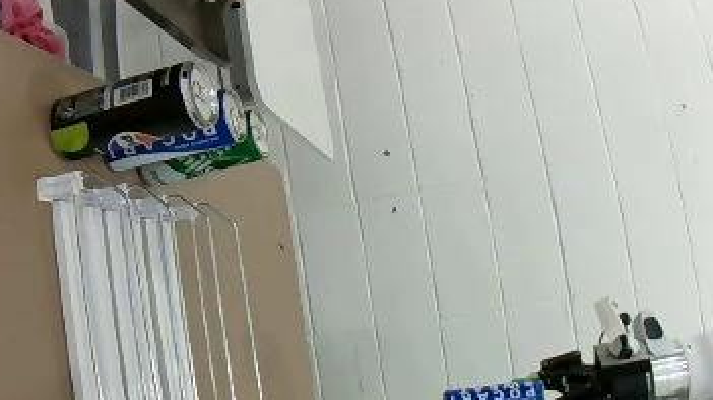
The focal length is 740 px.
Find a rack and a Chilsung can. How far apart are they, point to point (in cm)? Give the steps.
Rack: at (143, 256), depth ~ 69.8 cm
Chilsung can: at (232, 120), depth ~ 64.3 cm
Gap across the image ~ 15.1 cm
Depth gap = 69.8 - 64.3 = 5.5 cm
Straight-line distance = sqrt(gap across the image**2 + depth gap**2) = sqrt(15.1**2 + 5.5**2) = 16.1 cm
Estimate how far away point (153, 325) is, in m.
0.697
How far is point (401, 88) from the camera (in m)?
2.164
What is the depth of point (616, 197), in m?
2.000
